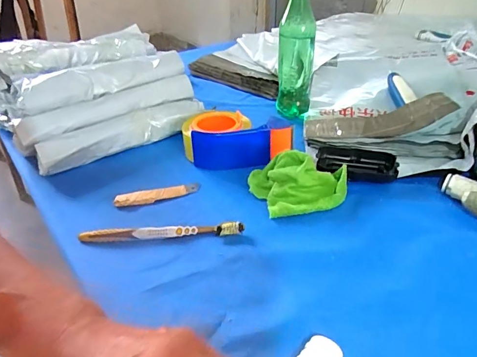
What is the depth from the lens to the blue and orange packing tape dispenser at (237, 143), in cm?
58.6
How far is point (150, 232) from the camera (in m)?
0.446
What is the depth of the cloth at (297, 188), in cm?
51.5
